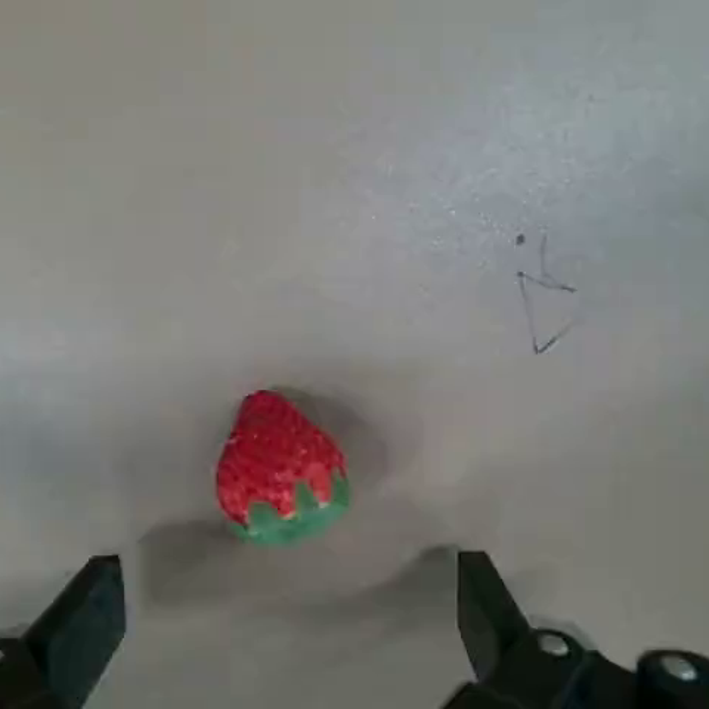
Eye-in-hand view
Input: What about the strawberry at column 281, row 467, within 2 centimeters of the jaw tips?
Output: Nope
